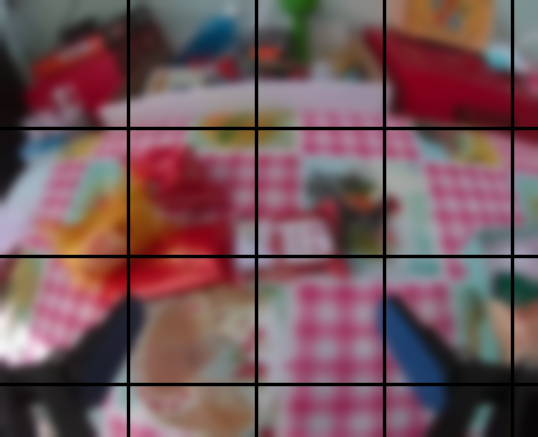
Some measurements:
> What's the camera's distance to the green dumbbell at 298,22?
17.3 inches.
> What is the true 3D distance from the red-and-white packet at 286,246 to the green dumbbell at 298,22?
18.9 inches.
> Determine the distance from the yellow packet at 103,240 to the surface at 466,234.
11.8 inches.
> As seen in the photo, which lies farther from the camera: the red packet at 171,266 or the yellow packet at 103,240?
The red packet.
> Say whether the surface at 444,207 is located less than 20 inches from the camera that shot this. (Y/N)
Y.
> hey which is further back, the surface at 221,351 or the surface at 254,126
The surface at 254,126.
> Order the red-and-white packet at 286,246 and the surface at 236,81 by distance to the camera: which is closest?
The red-and-white packet at 286,246.
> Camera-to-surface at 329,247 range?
7.2 inches.
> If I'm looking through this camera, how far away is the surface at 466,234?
8.0 inches.
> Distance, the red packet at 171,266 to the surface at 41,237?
7.5 inches.
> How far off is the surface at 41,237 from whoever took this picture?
9.2 inches.
